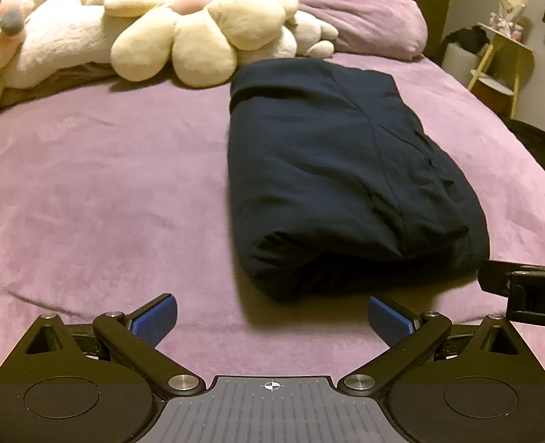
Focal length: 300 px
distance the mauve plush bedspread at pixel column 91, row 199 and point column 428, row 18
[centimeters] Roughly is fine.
~358 cm
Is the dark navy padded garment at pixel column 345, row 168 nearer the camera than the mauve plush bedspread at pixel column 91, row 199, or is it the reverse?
The dark navy padded garment
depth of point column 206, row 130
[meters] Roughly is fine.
~0.51 m
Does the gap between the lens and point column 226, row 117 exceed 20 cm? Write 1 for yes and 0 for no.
1
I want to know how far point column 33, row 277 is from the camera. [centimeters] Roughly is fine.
~29 cm
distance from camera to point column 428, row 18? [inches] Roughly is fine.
~94 in
